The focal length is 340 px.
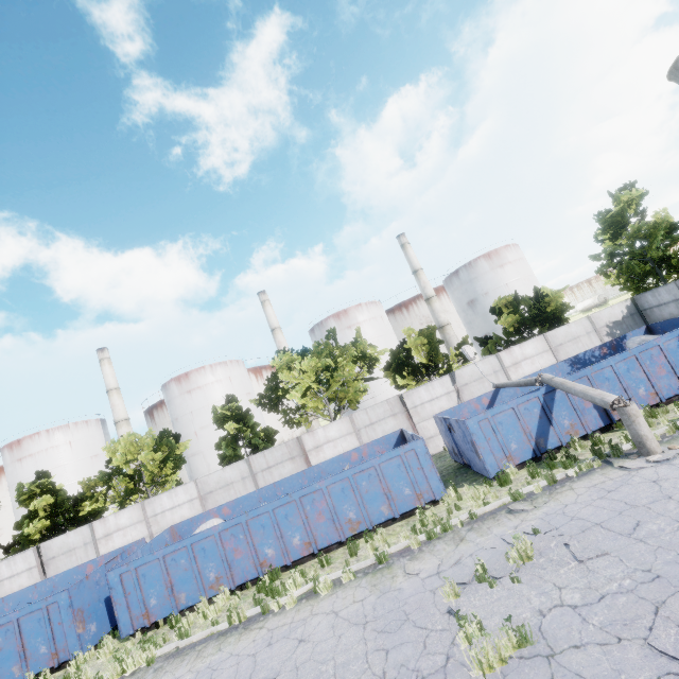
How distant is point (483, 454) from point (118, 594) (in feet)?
43.3

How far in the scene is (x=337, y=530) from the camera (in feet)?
38.0

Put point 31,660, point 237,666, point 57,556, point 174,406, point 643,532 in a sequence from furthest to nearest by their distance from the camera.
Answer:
point 174,406 > point 57,556 > point 31,660 > point 237,666 > point 643,532

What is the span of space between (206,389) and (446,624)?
157ft

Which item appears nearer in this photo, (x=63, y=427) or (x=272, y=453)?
(x=272, y=453)

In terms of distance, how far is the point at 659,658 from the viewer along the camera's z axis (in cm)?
433

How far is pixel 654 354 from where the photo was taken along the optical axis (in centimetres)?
1242

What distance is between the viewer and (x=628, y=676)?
427cm

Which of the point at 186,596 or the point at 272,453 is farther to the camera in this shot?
the point at 272,453

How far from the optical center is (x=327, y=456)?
1875cm

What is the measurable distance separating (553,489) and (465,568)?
3851mm

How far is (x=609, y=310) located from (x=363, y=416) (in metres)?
15.8

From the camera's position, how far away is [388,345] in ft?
168

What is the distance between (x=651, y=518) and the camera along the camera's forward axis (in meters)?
6.88

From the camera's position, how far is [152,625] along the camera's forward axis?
11.3m

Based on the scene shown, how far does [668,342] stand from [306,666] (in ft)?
50.6

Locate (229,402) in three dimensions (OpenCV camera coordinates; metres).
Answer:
(-7.92, 4.56, 24.50)

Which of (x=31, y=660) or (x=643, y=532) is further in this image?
(x=31, y=660)

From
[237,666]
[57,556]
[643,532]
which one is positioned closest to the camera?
[643,532]

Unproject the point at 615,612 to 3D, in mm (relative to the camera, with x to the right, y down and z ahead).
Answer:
(4217, 4168, 5180)

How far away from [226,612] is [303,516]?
3.44 meters

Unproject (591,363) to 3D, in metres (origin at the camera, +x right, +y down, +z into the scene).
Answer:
(12.34, 1.17, 16.62)

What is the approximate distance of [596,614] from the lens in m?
5.28
